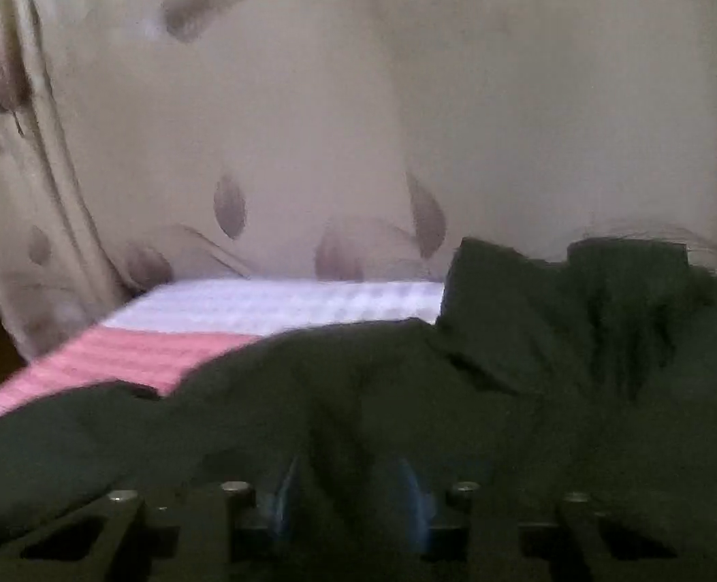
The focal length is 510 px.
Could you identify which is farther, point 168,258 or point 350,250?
point 168,258

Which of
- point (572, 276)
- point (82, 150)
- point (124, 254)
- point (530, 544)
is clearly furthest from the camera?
point (124, 254)

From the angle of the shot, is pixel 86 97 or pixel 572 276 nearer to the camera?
pixel 572 276

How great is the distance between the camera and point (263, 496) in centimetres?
8.9

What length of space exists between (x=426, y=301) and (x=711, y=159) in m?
0.252

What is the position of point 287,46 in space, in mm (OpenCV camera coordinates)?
(-62, -221, 416)

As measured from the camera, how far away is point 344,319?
16.86 inches

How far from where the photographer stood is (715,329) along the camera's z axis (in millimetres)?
226

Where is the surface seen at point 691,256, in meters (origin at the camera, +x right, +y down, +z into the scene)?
(0.238, -0.031, 0.307)

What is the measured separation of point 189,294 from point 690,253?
0.520 metres

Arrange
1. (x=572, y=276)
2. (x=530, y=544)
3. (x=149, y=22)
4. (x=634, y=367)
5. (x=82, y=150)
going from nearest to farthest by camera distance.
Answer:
(x=530, y=544) < (x=634, y=367) < (x=572, y=276) < (x=149, y=22) < (x=82, y=150)

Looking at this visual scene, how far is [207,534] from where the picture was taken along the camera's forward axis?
2.78 inches

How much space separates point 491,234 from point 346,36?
0.200m

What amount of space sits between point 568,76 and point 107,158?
49.7 centimetres

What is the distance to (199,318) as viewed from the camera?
0.505 meters

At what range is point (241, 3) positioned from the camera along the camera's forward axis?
1.358 ft

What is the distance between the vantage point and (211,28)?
440 mm

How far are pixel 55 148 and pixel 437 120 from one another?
0.475 metres

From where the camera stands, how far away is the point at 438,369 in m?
0.246

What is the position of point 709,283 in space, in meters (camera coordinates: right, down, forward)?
(0.210, -0.010, 0.252)

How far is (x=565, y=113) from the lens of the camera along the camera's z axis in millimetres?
305

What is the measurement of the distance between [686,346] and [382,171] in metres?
0.282

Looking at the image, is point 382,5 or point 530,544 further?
point 382,5
